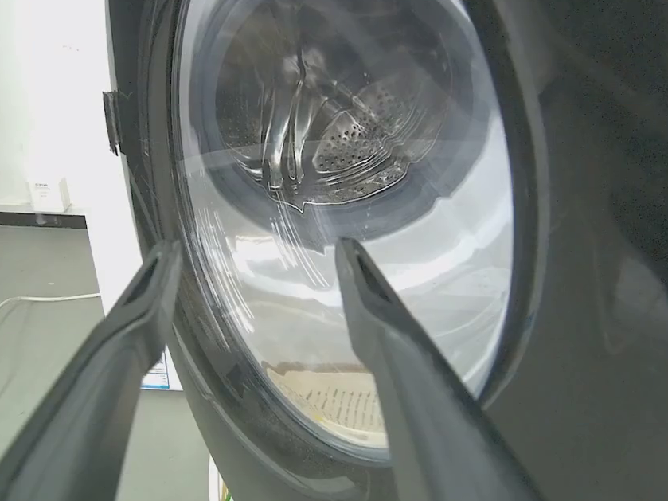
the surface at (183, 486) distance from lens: 51.9 centimeters
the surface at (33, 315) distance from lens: 72.4 centimeters
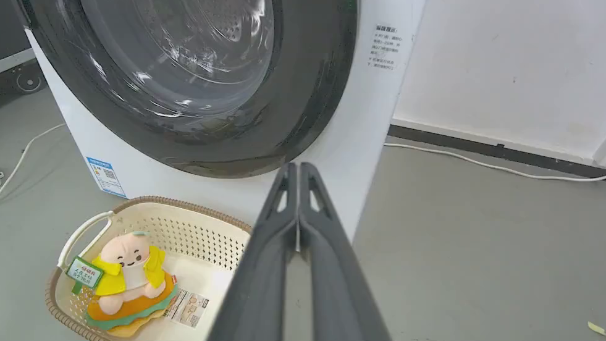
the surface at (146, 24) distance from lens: 44.5 centimeters
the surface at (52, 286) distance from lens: 42.0 centimeters
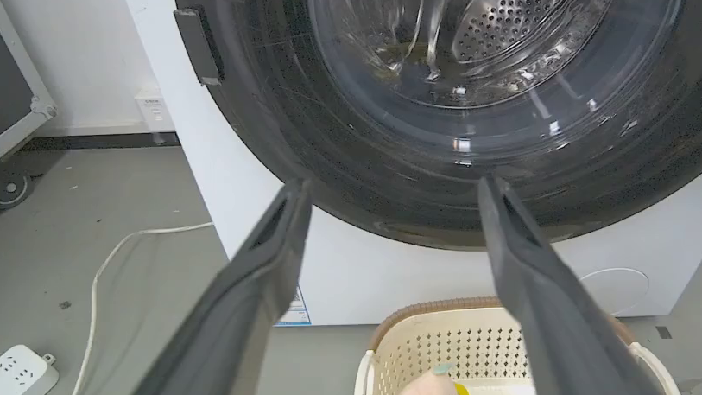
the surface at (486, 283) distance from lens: 54.2 centimeters
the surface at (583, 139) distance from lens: 36.7 centimeters
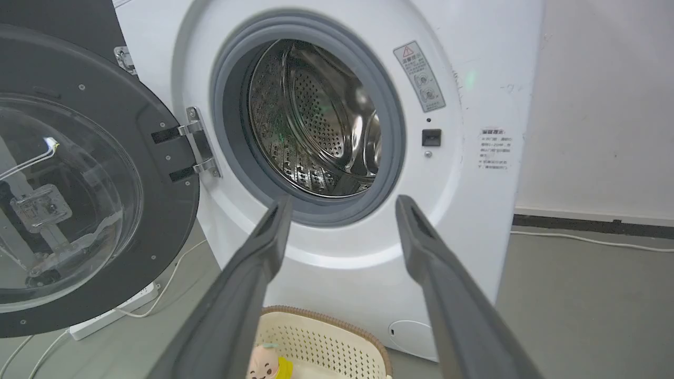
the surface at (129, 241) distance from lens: 43.9 centimeters
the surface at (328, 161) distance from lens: 79.9 centimeters
